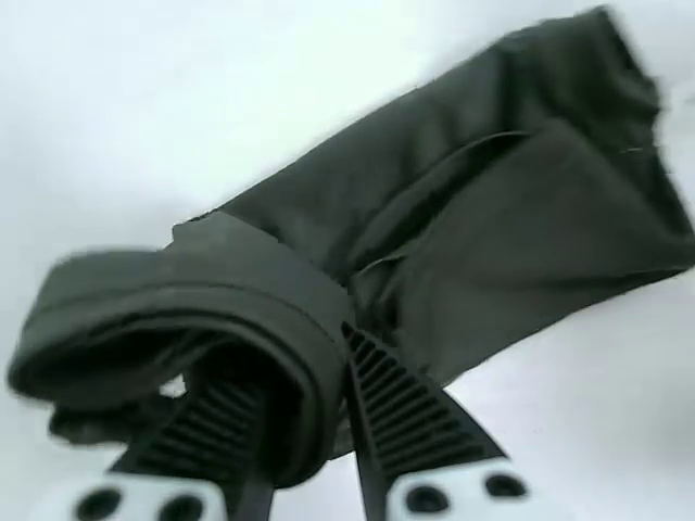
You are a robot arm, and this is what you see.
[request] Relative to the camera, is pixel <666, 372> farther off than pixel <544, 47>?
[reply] yes
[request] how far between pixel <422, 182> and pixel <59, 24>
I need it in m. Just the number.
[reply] 0.181
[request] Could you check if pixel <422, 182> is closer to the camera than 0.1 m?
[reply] no
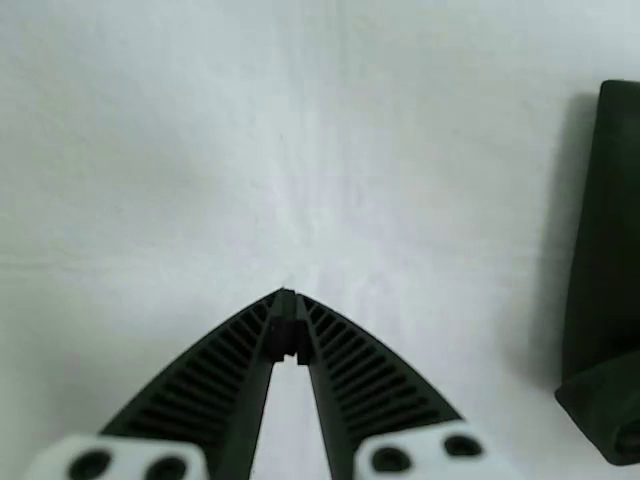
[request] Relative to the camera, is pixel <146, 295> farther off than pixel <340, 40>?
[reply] yes
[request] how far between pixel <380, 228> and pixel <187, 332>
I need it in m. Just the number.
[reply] 0.096
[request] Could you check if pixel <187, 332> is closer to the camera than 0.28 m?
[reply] yes
